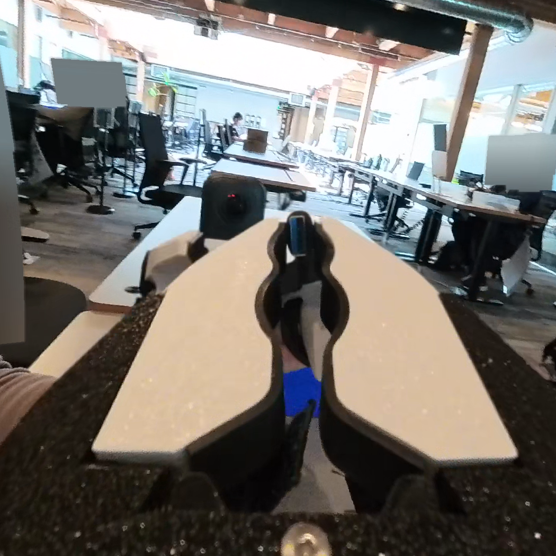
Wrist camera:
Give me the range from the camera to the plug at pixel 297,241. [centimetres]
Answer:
around 13.3 centimeters
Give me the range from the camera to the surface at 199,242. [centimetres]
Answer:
around 16.3 centimeters
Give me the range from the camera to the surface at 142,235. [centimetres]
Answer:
around 366.5 centimeters
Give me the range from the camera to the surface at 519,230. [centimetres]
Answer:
around 326.2 centimeters
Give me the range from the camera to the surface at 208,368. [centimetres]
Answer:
around 7.9 centimeters
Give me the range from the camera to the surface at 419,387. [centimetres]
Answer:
around 7.4 centimeters
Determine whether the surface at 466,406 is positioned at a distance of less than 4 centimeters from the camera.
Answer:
no
